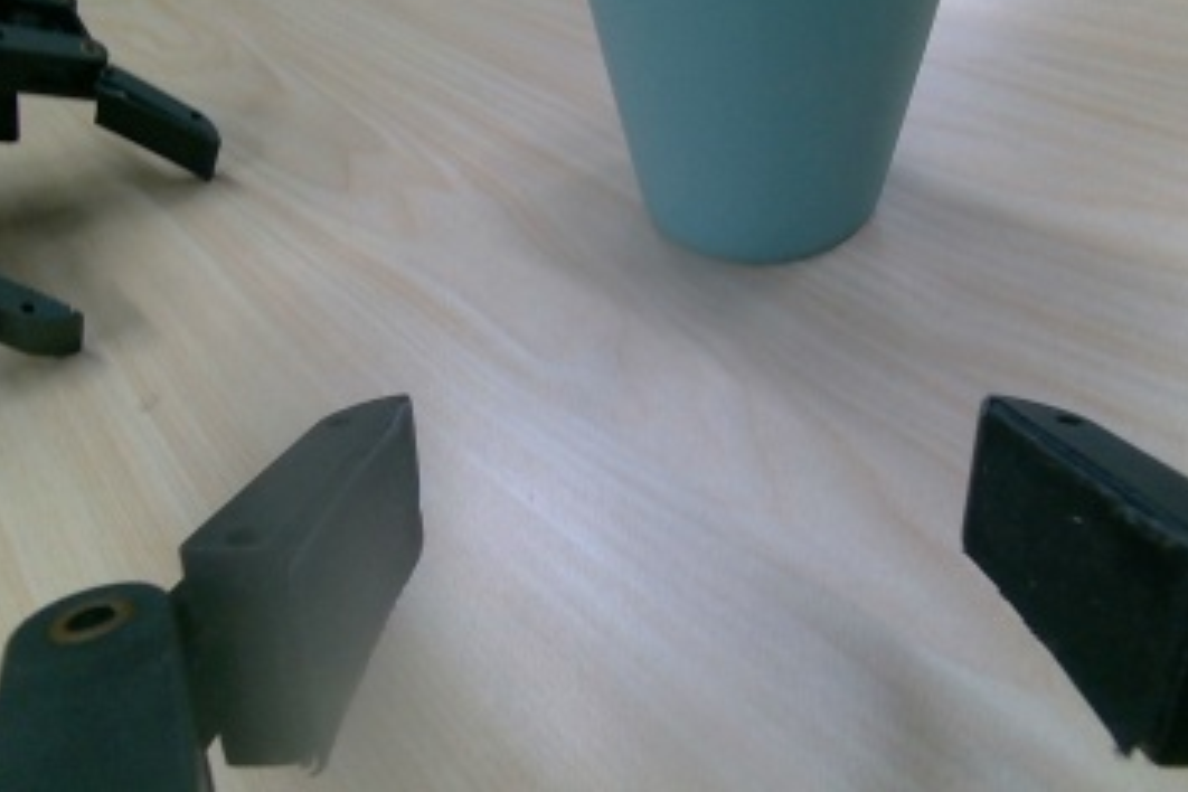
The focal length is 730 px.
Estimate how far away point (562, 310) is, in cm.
20.1
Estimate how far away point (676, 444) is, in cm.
16.9
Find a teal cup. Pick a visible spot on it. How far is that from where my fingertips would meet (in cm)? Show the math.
Where the fingertips would meet: pixel (687, 431), depth ≈ 11.2 cm
Teal cup: pixel (763, 72), depth ≈ 15.1 cm
Forward = object depth − fingertip depth = 15.1 − 11.2 = 3.9 cm
Right of the fingertips ≈ 1.9 cm
Down from the fingertips ≈ -7.2 cm
Straight-line distance = √(forward² + right² + down²) = √(3.9² + 1.9² + (-7.2)²) = 8.4 cm
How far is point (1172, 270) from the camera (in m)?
0.182
